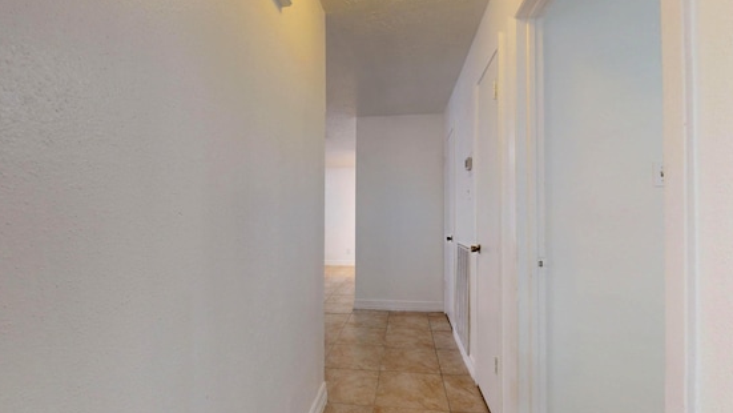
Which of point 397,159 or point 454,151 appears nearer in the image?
point 454,151

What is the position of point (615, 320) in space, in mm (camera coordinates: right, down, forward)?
(1118, 512, 1472)

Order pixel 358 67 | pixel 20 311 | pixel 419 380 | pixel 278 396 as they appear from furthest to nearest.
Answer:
1. pixel 358 67
2. pixel 419 380
3. pixel 278 396
4. pixel 20 311

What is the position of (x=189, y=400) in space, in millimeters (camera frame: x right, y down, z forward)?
(-389, 425, 710)

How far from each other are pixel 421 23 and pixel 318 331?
6.28 feet

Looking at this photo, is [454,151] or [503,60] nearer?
[503,60]

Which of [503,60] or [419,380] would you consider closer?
[503,60]

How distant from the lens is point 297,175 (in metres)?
1.44

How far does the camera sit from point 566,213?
1.49m

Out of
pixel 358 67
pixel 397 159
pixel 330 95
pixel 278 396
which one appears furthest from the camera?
pixel 397 159

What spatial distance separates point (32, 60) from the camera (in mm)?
409

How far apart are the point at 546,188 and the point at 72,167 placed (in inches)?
63.5

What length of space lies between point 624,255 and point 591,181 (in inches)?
14.0

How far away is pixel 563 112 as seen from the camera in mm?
1505

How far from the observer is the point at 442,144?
372cm

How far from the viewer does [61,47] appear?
1.45ft

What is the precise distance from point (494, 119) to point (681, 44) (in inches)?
44.2

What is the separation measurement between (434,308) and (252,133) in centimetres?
318

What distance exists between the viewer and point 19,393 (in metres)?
0.39

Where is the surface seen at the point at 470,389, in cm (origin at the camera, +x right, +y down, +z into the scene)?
(65, 115, 205)

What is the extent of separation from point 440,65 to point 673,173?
222cm

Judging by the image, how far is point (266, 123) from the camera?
44.5 inches

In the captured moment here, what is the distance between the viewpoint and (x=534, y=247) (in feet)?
4.57
